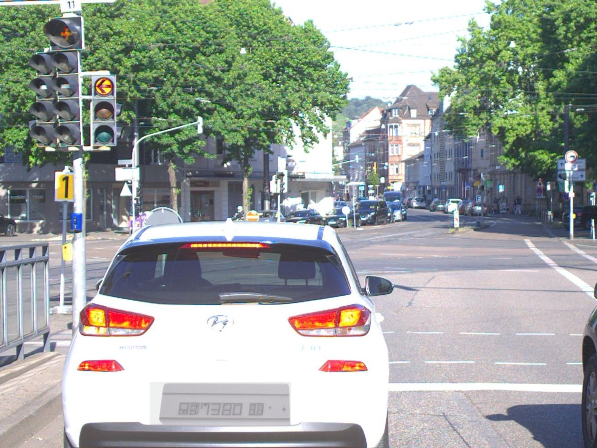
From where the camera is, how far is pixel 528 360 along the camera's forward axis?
1652cm

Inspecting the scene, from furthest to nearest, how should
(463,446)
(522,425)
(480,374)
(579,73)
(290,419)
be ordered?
1. (579,73)
2. (480,374)
3. (522,425)
4. (463,446)
5. (290,419)

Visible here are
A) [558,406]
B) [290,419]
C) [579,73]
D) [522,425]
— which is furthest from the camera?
[579,73]

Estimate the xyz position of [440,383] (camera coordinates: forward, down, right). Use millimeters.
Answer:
(13989, 1422, 1271)

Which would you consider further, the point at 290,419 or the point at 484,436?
the point at 484,436

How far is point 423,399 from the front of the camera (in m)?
12.8

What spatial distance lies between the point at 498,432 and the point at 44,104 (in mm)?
70497

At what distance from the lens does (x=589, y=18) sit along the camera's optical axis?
76.0 meters

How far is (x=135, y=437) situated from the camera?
319 inches

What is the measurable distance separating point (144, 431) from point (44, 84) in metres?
73.0

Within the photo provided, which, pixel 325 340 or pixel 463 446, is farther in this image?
pixel 463 446

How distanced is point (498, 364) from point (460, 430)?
4950mm

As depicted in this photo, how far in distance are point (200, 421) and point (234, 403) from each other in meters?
0.21

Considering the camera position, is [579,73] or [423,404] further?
[579,73]

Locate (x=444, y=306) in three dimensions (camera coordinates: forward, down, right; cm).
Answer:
(2555, 134, 239)

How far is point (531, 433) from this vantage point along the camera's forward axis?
431 inches

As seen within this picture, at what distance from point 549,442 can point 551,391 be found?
318 centimetres

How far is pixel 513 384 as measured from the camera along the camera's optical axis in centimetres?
1399

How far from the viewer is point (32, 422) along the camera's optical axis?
10.4 meters

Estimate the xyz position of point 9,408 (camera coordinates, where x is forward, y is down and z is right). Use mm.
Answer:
(10966, 1286, -2022)

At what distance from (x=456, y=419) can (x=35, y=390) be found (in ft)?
10.7

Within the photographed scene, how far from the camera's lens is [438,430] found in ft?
36.4

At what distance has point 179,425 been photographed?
807 cm
